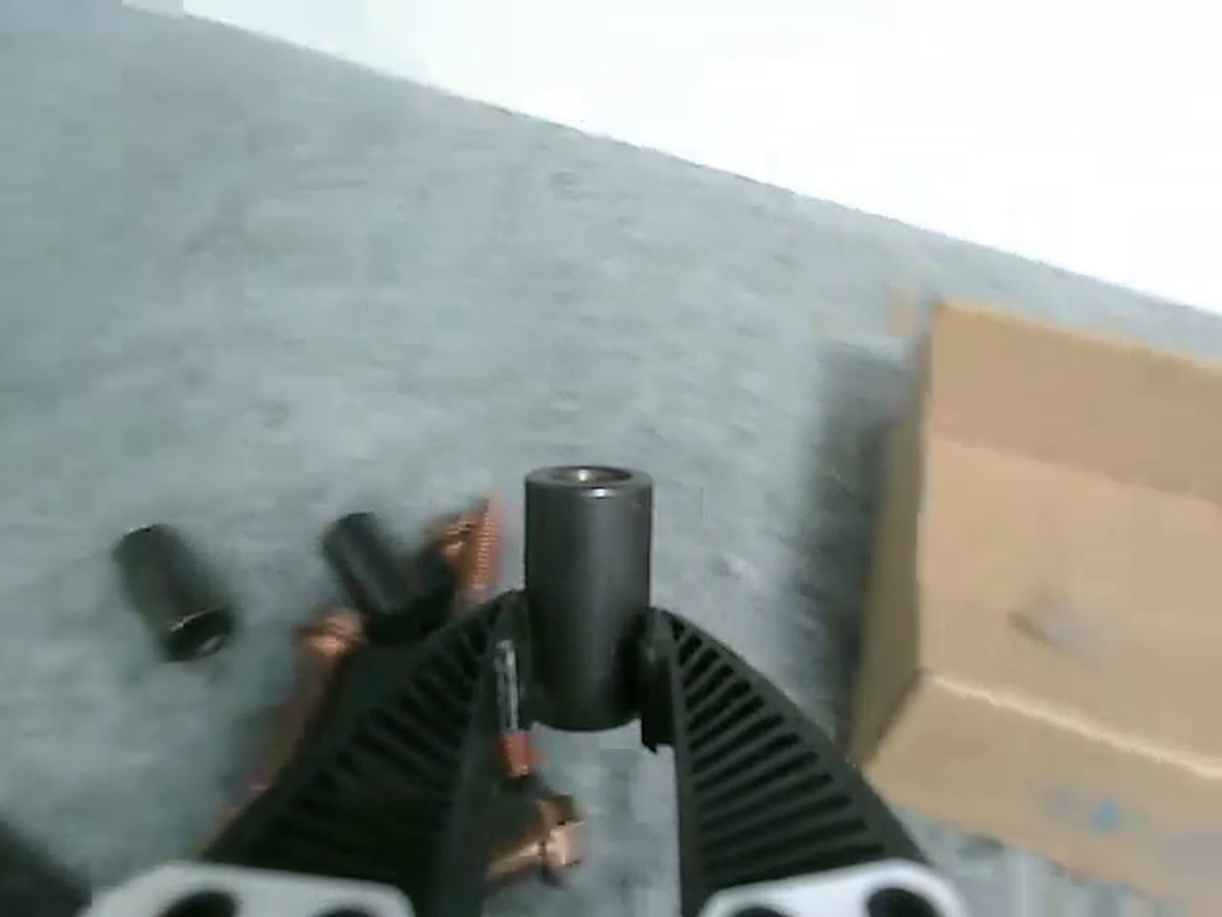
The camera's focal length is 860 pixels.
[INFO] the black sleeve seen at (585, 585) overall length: 39 millimeters
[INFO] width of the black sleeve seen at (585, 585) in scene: 18 millimeters
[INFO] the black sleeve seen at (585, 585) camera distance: 122 millimeters
